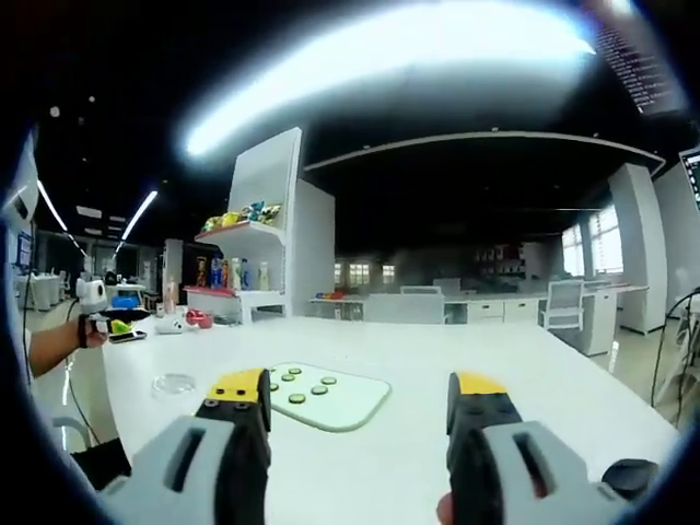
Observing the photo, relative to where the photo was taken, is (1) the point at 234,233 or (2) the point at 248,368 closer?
(2) the point at 248,368

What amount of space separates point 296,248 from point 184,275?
4.531m

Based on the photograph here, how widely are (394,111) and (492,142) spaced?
4.786ft

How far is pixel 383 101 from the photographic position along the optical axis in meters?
2.078

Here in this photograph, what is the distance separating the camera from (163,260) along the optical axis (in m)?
4.443

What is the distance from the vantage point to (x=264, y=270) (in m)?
1.294

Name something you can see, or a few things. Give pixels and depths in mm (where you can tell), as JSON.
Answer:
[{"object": "clear petri dish", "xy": [173, 383]}, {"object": "pale green cutting board", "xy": [345, 406], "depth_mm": 334}, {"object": "white shelf", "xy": [263, 235], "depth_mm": 1251}]

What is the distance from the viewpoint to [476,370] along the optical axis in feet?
1.510

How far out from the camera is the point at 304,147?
2871 mm

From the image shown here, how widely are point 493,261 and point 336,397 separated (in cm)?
412.7

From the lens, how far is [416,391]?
1.294 feet

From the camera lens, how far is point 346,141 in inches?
109.64

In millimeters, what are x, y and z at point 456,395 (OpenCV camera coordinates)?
(40, 56, 81)

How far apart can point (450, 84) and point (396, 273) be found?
327.6cm

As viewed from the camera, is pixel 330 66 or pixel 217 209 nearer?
pixel 330 66

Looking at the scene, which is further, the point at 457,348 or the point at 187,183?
the point at 187,183

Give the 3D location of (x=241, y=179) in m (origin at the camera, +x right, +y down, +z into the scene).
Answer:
(-0.993, -0.682, 1.625)

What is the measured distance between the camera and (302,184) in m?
3.408
